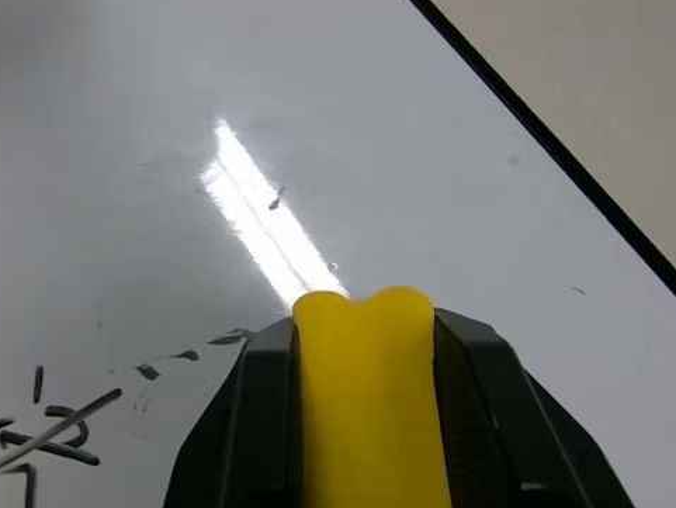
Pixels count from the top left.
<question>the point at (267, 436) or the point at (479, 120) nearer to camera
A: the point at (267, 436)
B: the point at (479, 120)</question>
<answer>A</answer>
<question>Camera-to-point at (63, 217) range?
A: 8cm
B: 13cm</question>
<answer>B</answer>
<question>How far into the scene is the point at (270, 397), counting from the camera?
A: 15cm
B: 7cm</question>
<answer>B</answer>
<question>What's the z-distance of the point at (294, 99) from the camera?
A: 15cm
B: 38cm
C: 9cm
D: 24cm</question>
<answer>A</answer>
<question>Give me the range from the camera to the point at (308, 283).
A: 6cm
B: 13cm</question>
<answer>B</answer>
